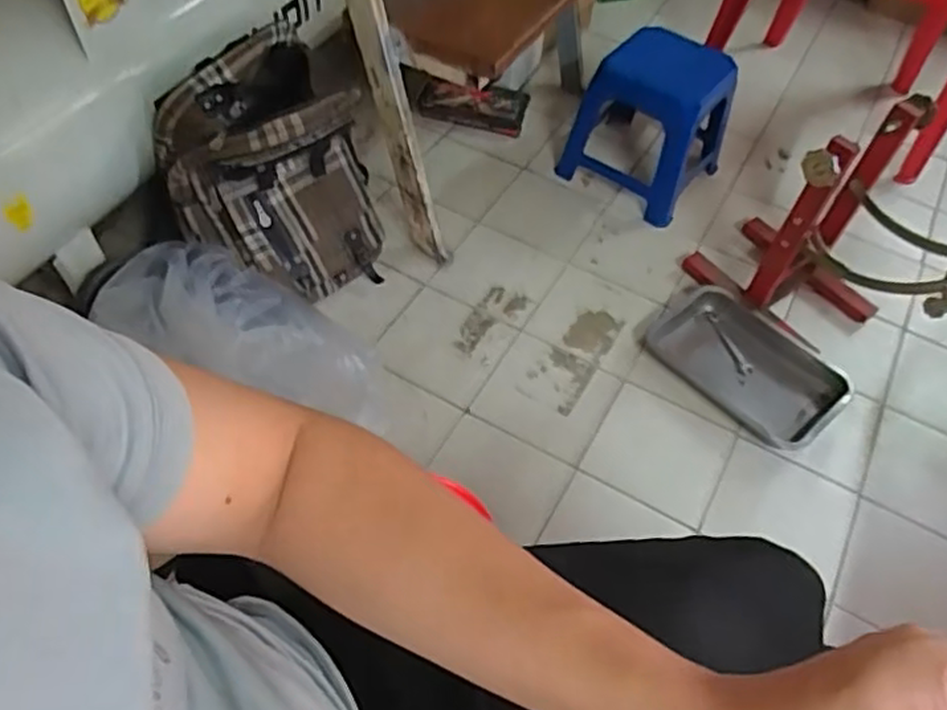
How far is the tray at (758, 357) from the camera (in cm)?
127.3
